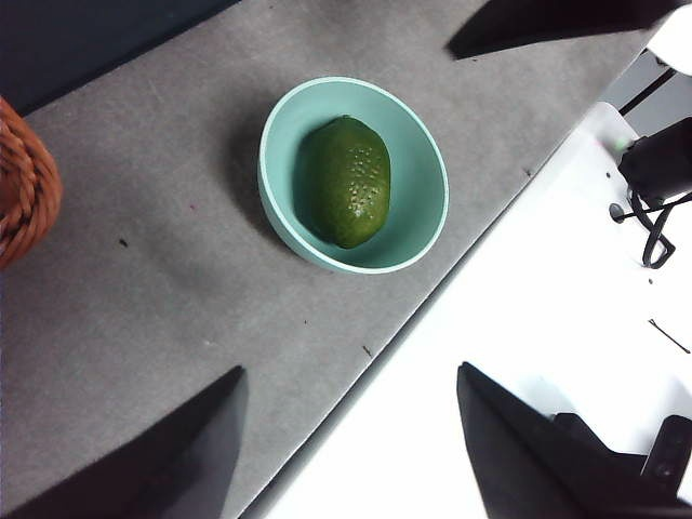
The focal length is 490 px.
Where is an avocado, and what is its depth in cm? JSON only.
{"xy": [344, 180], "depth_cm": 28.4}
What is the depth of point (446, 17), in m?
0.42
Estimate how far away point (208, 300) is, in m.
0.28
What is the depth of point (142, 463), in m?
0.08
